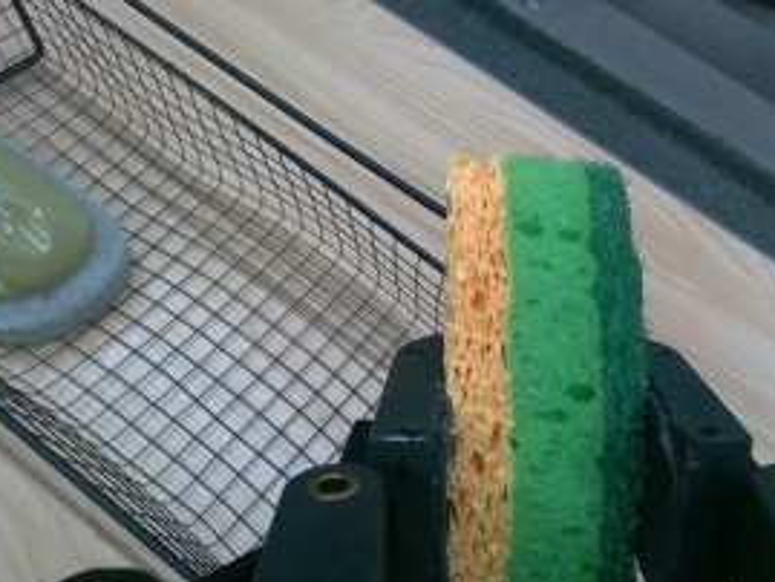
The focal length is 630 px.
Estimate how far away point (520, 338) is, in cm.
8.3
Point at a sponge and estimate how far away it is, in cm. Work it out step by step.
Location: (545, 332)
Endpoints: (455, 421), (637, 423)
Apparent size = sqrt((637 - 455)^2 + (423 - 421)^2) = 182 px
Physical size ≈ 2.4 cm
Distance from the camera = focal length * physical size / apparent size = 630 * 2.4 / 182 = 8.3 cm
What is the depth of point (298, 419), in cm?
29.5
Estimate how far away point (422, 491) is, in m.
0.08
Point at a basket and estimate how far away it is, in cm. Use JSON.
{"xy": [203, 396], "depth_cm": 29.2}
